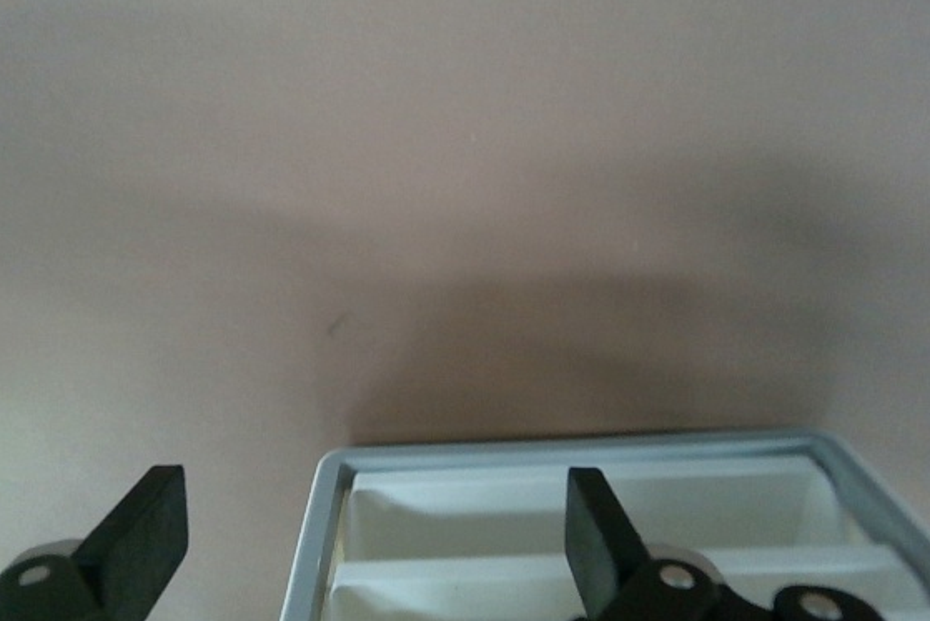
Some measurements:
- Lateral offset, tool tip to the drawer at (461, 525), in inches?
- right by 1.4 in
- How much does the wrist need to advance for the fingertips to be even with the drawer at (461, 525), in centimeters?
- 18.6 cm
